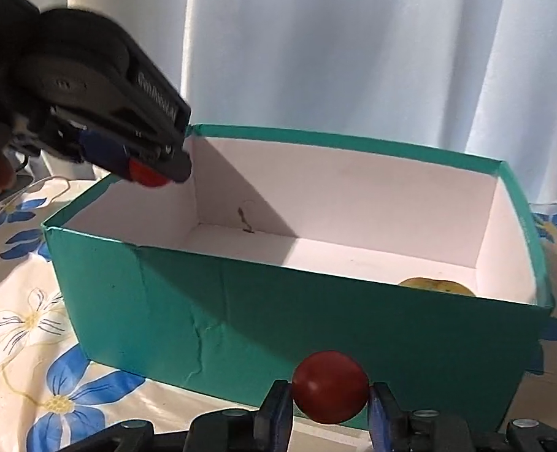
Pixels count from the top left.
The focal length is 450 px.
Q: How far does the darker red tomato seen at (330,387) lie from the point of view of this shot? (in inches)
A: 4.9
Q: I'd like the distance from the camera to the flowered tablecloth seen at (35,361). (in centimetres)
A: 29.6
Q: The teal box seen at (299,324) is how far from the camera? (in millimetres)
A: 220
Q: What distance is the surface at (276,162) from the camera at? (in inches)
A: 16.2
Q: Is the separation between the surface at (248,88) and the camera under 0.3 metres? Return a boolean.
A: false
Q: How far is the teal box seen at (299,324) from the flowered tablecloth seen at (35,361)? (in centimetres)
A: 21.3
